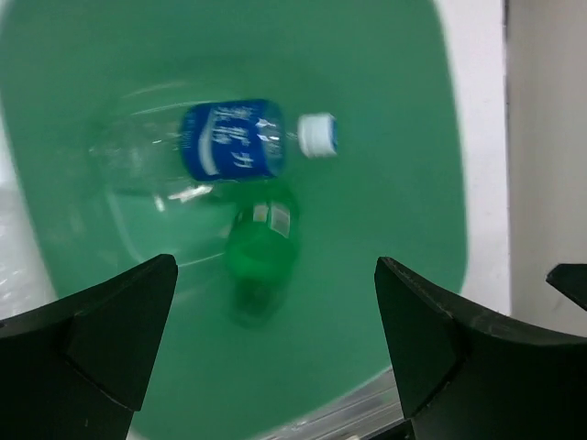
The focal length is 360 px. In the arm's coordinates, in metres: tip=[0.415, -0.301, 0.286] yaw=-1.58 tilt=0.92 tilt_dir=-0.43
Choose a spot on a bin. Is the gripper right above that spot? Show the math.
Bin: at (394, 110)
Where the gripper would land: (174, 225)
Offset right in the picture ~ 0.100 m
Offset up in the picture ~ 0.081 m
Picture right, in the arm's axes = (cos(yaw), sin(yaw)) = (cos(-1.58), sin(-1.58)) = (-0.009, -1.000)
Picture up, in the arm's axes = (-sin(yaw), cos(yaw)) = (1.000, -0.009)
Move = offset right * picture right + offset up * picture up = 0.100 * (-0.009, -1.000) + 0.081 * (1.000, -0.009) = (0.080, -0.101) m
Goal = tip + move = (0.415, -0.301) + (0.080, -0.101) = (0.495, -0.402) m
Distance to move = sqrt(0.080**2 + (-0.101)**2) = 0.129 m
Lined up (within 0.02 m)? 0.129 >= 0.02, so no
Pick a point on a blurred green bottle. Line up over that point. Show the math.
Blurred green bottle: at (262, 253)
Where the gripper would land: (174, 225)
Offset right in the picture ~ 0.051 m
Offset up in the picture ~ -0.018 m
Picture right, in the arm's axes = (cos(yaw), sin(yaw)) = (cos(-1.58), sin(-1.58)) = (-0.009, -1.000)
Picture up, in the arm's axes = (-sin(yaw), cos(yaw)) = (1.000, -0.009)
Move = offset right * picture right + offset up * picture up = 0.051 * (-0.009, -1.000) + (-0.018) * (1.000, -0.009) = (-0.018, -0.051) m
Goal = tip + move = (0.415, -0.301) + (-0.018, -0.051) = (0.397, -0.352) m
Distance to move = sqrt((-0.018)**2 + (-0.051)**2) = 0.054 m
Lined up already (within 0.02 m)? 0.054 >= 0.02, so no
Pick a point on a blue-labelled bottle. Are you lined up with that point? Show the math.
Blue-labelled bottle: at (229, 139)
Where the gripper would land: (174, 225)
Offset right in the picture ~ 0.023 m
Offset up in the picture ~ 0.070 m
Picture right, in the arm's axes = (cos(yaw), sin(yaw)) = (cos(-1.58), sin(-1.58)) = (-0.009, -1.000)
Picture up, in the arm's axes = (-sin(yaw), cos(yaw)) = (1.000, -0.009)
Move = offset right * picture right + offset up * picture up = 0.023 * (-0.009, -1.000) + 0.070 * (1.000, -0.009) = (0.070, -0.024) m
Goal = tip + move = (0.415, -0.301) + (0.070, -0.024) = (0.485, -0.325) m
Distance to move = sqrt(0.070**2 + (-0.024)**2) = 0.074 m
Lined up (within 0.02 m)? 0.074 >= 0.02, so no
